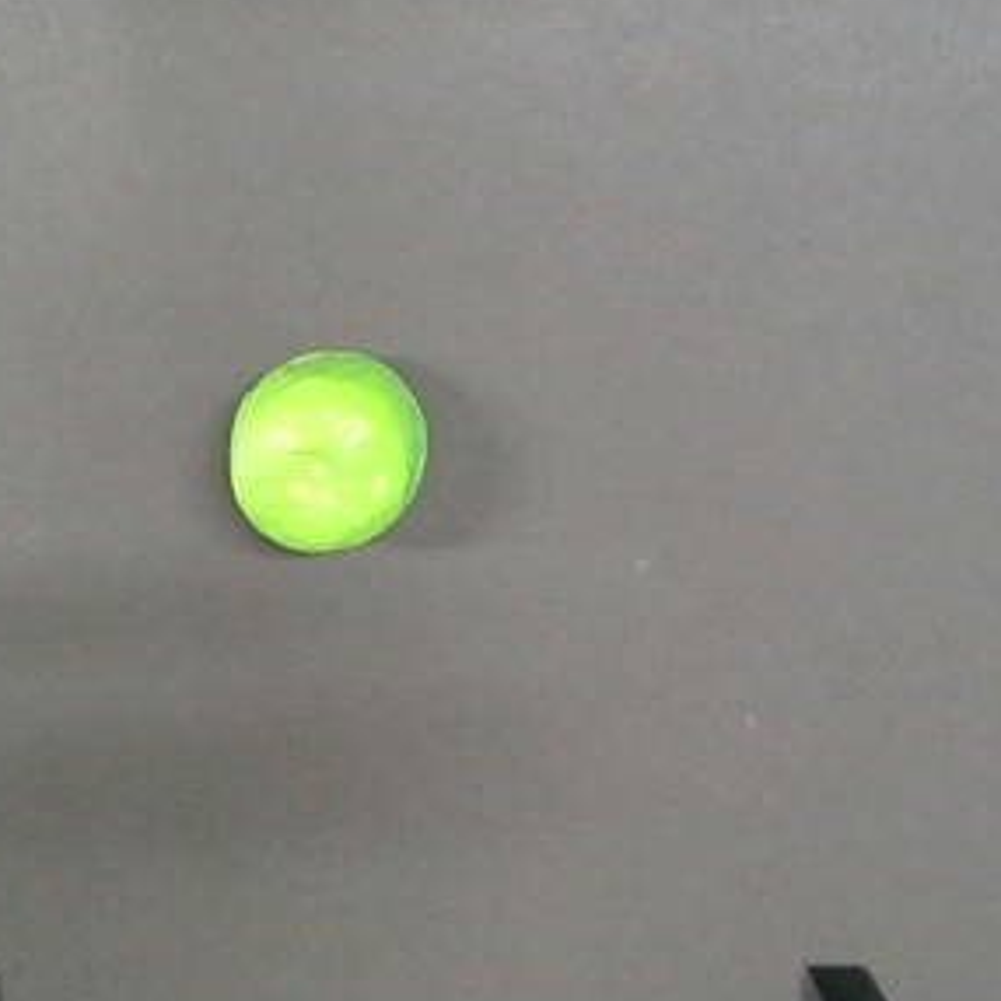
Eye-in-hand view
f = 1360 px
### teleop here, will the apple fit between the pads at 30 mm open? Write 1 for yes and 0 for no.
0

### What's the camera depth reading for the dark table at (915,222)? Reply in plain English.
It's about 538 mm away.

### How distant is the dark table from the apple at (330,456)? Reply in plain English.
The distance is about 252 mm.

